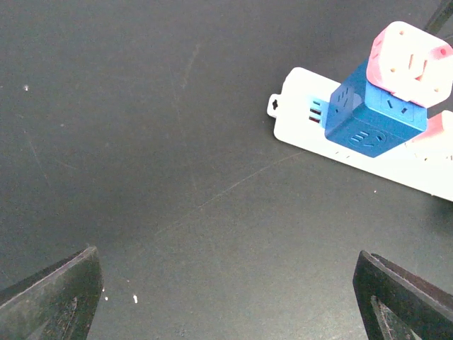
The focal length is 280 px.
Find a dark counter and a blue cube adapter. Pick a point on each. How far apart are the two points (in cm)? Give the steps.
Dark counter: pixel (178, 178), depth ≈ 25.0 cm
Blue cube adapter: pixel (371, 120), depth ≈ 22.7 cm
Gap across the image ≈ 17.0 cm
Depth gap = 25.0 − 22.7 = 2.3 cm
Total distance = √(gap across the image² + depth gap²) = √(17.0² + 2.3²) = 17.2 cm
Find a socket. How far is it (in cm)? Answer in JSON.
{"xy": [297, 120], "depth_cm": 27.0}
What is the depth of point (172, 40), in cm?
30.3
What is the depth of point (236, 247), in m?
0.241
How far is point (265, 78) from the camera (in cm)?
31.6
